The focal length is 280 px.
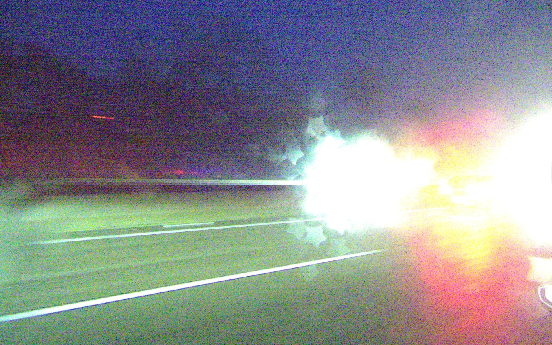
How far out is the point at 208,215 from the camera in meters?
9.26

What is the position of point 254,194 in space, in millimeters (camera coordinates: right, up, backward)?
(-866, -707, -10290)

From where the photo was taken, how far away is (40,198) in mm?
7204

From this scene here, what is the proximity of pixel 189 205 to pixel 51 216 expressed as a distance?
3476 millimetres

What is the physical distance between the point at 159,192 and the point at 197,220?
1413 mm

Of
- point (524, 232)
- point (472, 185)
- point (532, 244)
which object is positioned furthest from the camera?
point (472, 185)

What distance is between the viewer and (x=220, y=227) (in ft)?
27.1

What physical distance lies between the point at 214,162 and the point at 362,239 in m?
32.2

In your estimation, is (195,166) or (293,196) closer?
(293,196)

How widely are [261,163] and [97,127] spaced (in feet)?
69.3

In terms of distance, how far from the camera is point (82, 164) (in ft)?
96.0

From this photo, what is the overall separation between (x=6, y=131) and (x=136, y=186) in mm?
28564

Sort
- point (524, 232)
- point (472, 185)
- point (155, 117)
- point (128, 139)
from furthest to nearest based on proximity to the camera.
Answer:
point (128, 139) → point (155, 117) → point (472, 185) → point (524, 232)

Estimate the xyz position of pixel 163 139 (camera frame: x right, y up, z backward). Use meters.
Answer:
(-16.29, 4.84, -40.30)

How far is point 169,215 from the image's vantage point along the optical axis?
8622 millimetres

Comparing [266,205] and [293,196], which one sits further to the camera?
[293,196]

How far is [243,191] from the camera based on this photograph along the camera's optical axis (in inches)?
399

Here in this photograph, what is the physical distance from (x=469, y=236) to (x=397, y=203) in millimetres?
7150

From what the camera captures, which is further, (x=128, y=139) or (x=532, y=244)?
(x=128, y=139)

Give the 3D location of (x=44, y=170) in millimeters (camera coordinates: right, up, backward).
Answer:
(-21191, 343, -25674)

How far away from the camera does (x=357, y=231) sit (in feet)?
25.0

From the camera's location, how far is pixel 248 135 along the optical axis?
44.1m

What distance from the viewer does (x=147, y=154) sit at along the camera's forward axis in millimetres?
33696
